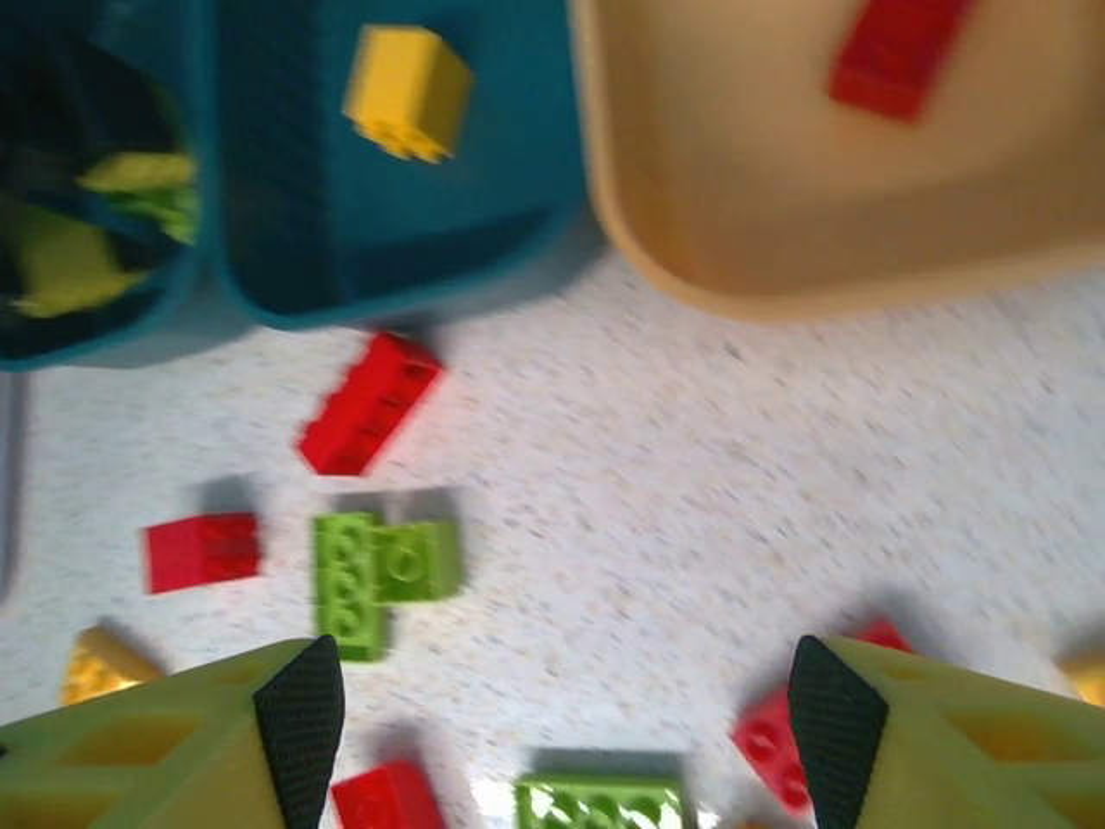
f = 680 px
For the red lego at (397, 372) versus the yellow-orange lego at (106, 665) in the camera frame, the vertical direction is up.
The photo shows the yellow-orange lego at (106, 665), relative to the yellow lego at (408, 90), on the left.
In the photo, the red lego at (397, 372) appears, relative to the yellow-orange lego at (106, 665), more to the right.
